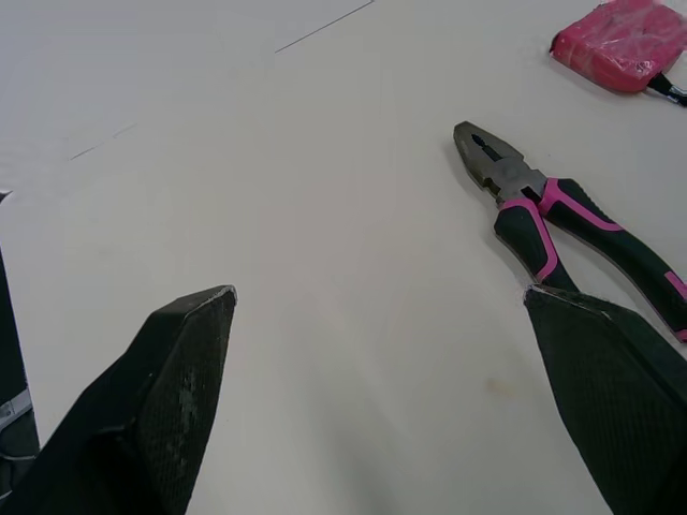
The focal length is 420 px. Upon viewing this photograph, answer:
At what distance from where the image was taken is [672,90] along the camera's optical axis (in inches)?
9.38

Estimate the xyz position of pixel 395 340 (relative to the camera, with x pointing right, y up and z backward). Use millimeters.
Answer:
(24, -40, -207)

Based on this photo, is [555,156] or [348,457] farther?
[555,156]

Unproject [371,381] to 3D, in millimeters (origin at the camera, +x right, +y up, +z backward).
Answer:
(12, -59, -200)

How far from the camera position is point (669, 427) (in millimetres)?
59

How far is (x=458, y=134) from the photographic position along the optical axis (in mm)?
244

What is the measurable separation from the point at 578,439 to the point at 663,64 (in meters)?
0.25

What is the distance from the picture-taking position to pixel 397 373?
0.20m

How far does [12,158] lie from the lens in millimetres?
311

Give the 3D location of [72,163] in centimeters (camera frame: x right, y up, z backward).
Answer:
(-19.7, 6.8, -29.8)

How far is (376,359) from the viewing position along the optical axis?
204 mm

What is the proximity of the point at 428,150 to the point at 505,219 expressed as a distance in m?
0.07

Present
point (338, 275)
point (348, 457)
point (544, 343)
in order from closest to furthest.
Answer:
point (544, 343) < point (348, 457) < point (338, 275)

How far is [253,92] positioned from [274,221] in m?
0.11

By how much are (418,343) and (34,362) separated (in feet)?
0.71

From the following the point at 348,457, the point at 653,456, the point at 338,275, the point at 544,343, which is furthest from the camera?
the point at 338,275

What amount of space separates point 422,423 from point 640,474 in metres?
0.13

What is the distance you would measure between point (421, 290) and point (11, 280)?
0.26 metres

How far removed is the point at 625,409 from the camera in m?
0.07

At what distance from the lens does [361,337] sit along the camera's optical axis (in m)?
0.21

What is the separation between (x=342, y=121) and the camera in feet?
0.89

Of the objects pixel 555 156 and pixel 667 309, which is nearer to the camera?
pixel 667 309

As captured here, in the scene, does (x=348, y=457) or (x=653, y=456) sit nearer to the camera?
(x=653, y=456)
